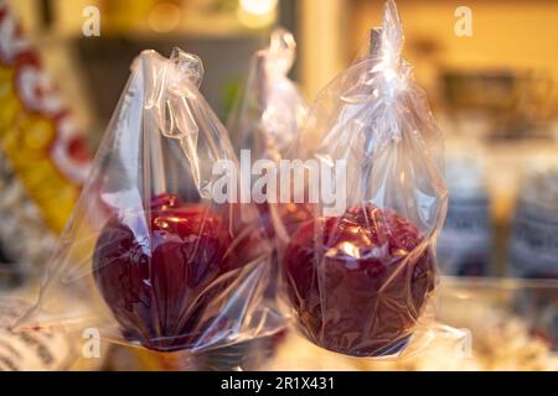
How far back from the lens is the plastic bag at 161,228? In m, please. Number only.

0.468

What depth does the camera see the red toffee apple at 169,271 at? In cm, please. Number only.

46.8

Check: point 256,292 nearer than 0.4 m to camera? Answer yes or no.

No

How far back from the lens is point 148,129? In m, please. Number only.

0.480

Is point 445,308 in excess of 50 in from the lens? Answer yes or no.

No

